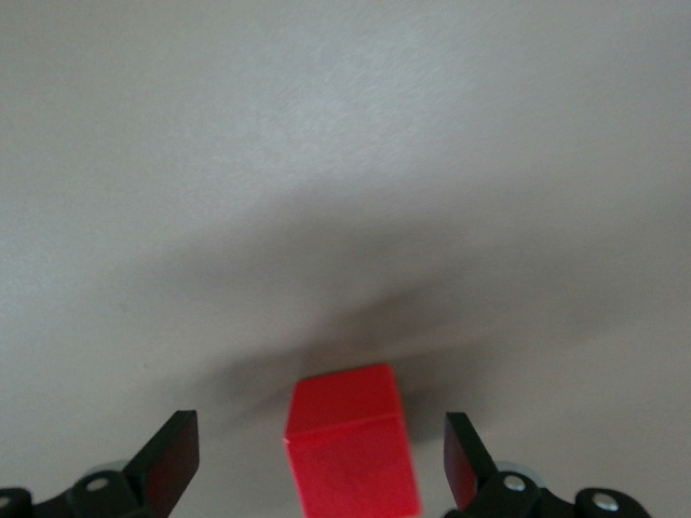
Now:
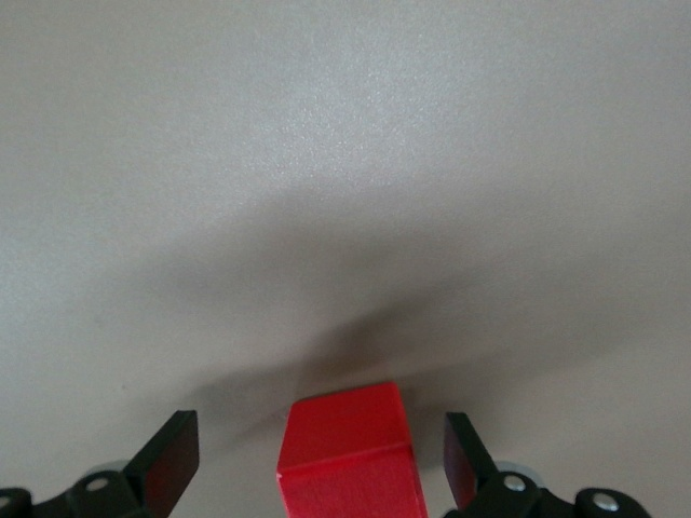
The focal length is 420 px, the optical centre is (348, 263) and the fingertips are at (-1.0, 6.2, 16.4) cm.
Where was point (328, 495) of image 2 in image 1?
[330, 458]
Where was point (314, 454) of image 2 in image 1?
[317, 423]
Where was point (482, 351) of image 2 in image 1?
[474, 335]
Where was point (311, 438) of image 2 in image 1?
[314, 410]
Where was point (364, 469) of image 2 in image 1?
[361, 436]
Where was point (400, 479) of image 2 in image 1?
[392, 445]
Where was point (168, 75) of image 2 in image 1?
[188, 86]
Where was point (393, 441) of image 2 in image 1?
[387, 412]
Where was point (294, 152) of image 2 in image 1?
[301, 157]
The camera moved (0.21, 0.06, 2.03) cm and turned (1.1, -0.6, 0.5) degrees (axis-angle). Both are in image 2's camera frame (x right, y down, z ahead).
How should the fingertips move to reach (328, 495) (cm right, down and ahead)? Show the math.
Same point in image 1: (330, 458)
Lens distortion: small
Without the rotation = (330, 458) rotated by (-1.1, 0.6, -0.5) degrees = (336, 468)
Shift in y = 468 - 495 = -27 px
Pixels from centre = 468 - 263 = 205 px
Depth = (focal length × move down - pixels from centre × move ahead) / shift = (420 × 0.06 - 205 × 2.03) / (-27) = (25.2 - 416.15) / (-27) = -390.95 / (-27) = 14.5 cm
Right of the camera = (x - centre x) × depth / focal length = (328 - 348) × 14.5 / 420 = -0.7 cm
Down from the camera = (y - centre y) × depth / focal length = (495 - 263) × 14.5 / 420 = 8.0 cm
Offset = (right, down, depth) - fingertips = (-0.7, 8.0, 14.5) - (-1.0, 6.2, 16.4) = (0.3, 1.8, -1.9) cm
Would closing now pinch that exact spot? maybe
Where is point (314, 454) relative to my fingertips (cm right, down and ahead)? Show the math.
Same point in image 1: (317, 423)
Lens distortion: small
Without the rotation = (317, 423) rotated by (-1.1, 0.6, -0.5) degrees = (323, 432)
Shift in y = 432 - 454 = -22 px
Pixels from centre = 432 - 263 = 169 px
Depth = (focal length × move down - pixels from centre × move ahead) / shift = (420 × 0.06 - 169 × 2.03) / (-22) = (25.2 - 343.07) / (-22) = -317.87 / (-22) = 14.4 cm
Right of the camera = (x - centre x) × depth / focal length = (314 - 348) × 14.4 / 420 = -1.2 cm
Down from the camera = (y - centre y) × depth / focal length = (454 - 263) × 14.4 / 420 = 6.5 cm
Offset = (right, down, depth) - fingertips = (-1.2, 6.5, 14.4) - (-1.0, 6.2, 16.4) = (-0.2, 0.3, -2.0) cm
Would closing now pinch that exact spot? yes
